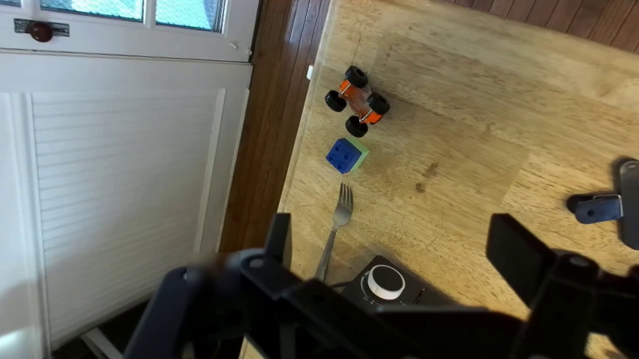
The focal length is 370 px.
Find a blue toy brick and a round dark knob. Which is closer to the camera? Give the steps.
Blue toy brick: pixel (342, 157), depth: about 45.7 cm
Round dark knob: pixel (41, 30), depth: about 107.1 cm
Comparison: 45.7 < 107.1
Closer: blue toy brick
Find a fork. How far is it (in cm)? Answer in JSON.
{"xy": [342, 212], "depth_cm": 52.9}
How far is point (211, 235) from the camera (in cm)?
221.9
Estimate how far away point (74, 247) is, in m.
1.537
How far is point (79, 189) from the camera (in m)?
1.435
